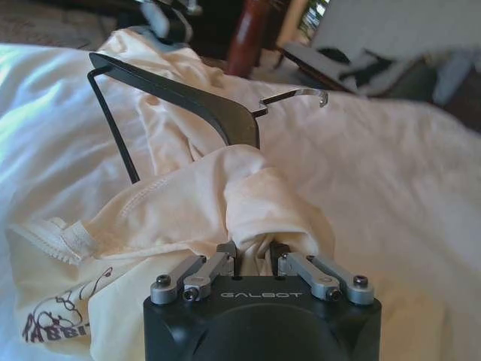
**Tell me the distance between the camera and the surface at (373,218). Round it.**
46 cm

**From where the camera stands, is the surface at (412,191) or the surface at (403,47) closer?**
The surface at (412,191)

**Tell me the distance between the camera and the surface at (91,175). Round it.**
37 cm

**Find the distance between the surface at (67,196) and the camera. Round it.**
33 cm

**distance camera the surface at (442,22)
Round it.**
303 cm

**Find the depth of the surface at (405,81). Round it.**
281 cm

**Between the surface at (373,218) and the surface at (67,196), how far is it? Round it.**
43 cm

